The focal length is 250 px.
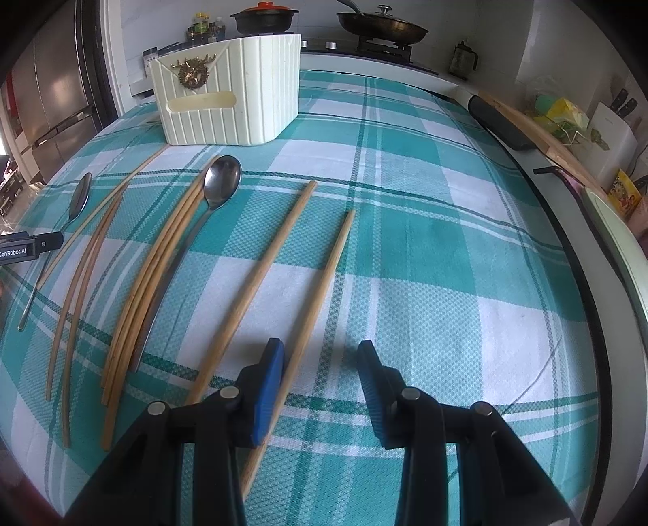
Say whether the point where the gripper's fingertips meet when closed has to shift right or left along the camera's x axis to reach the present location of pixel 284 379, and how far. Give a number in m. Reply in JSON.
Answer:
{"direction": "left", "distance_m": 0.019}

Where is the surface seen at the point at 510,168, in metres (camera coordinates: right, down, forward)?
(0.307, -0.178, 0.281)

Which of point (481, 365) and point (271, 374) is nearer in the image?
point (271, 374)

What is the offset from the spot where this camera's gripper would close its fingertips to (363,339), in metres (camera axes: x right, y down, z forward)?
(0.023, -0.004, 0.003)

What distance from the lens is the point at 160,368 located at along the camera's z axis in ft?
0.370

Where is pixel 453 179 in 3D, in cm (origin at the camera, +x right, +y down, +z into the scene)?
(14.7, -10.9, 22.9)

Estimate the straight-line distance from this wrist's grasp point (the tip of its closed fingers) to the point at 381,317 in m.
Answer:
0.039

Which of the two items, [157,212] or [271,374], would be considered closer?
[271,374]

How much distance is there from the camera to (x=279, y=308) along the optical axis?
139 mm

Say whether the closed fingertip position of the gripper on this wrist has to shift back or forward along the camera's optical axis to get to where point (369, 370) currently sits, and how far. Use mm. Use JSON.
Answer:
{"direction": "back", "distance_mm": 36}

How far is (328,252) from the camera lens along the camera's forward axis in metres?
0.162

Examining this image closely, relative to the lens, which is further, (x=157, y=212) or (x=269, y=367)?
(x=157, y=212)

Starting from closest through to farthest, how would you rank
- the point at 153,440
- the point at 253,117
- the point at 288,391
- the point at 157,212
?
the point at 153,440 → the point at 288,391 → the point at 157,212 → the point at 253,117

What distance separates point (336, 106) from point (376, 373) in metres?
0.389

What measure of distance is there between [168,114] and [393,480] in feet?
1.256

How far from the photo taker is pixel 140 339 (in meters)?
0.119

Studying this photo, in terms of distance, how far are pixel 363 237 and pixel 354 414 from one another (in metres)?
0.116

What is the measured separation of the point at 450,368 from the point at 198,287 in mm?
159

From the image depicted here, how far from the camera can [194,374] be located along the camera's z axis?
0.374 feet

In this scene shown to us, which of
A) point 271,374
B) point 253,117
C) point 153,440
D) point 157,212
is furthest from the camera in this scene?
point 253,117

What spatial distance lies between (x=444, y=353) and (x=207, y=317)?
13.9 centimetres

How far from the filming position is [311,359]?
0.125 metres

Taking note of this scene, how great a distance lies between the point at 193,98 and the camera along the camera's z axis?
0.618ft

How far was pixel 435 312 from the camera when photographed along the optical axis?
5.58 inches

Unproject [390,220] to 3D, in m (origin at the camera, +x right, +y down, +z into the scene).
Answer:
(0.055, -0.045, 0.183)

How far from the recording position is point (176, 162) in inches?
8.76

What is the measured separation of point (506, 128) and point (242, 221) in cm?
46.3
